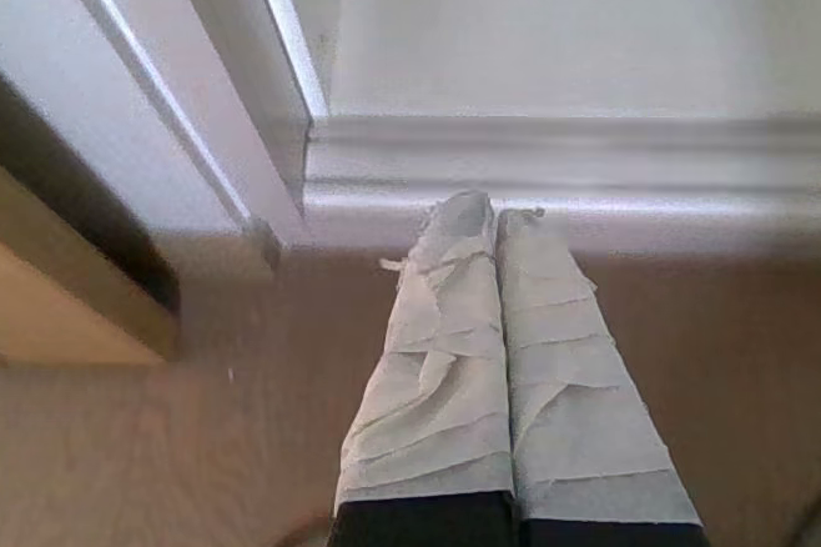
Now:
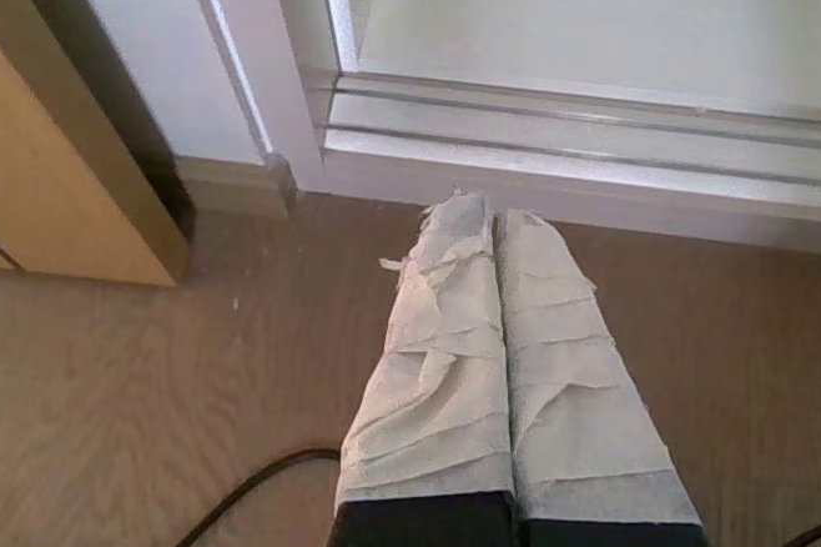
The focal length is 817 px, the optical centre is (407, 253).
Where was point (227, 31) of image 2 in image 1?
[185, 120]
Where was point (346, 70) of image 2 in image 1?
[316, 117]
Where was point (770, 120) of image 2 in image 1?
[761, 129]
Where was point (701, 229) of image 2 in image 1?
[700, 246]
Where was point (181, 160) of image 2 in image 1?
[154, 231]
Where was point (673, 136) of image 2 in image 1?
[661, 156]
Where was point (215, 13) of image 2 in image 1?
[169, 105]
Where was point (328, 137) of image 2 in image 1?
[306, 193]
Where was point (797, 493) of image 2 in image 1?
out of view
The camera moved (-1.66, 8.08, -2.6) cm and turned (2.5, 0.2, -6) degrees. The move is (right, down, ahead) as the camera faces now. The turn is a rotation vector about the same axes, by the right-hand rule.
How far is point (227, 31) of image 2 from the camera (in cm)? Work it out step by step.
Same point in image 1: (185, 120)
Lens distortion: small
With the camera's turn undone = (185, 120) rotated by (-2.5, -0.2, 6) degrees = (197, 134)
Disparity in y = 134 - 31 = 103 px
Pixels from centre = 134 - 253 = -119 px
Depth = (focal length × move down - pixels from centre × move ahead) / disparity = (817 × 8.08 - (-119) × (-2.6)) / 103 = (6601.36 - 309.4) / 103 = 6291.96 / 103 = 61.1 cm
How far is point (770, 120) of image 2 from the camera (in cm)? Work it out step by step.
Same point in image 1: (761, 129)
Lens distortion: small
With the camera's turn undone = (761, 129) rotated by (-2.5, -0.2, 6) degrees = (765, 203)
Disparity in y = 203 - 120 = 83 px
Pixels from centre = 203 - 253 = -50 px
Depth = (focal length × move down - pixels from centre × move ahead) / disparity = (817 × 8.08 - (-50) × (-2.6)) / 83 = (6601.36 - 130) / 83 = 6471.36 / 83 = 78.0 cm
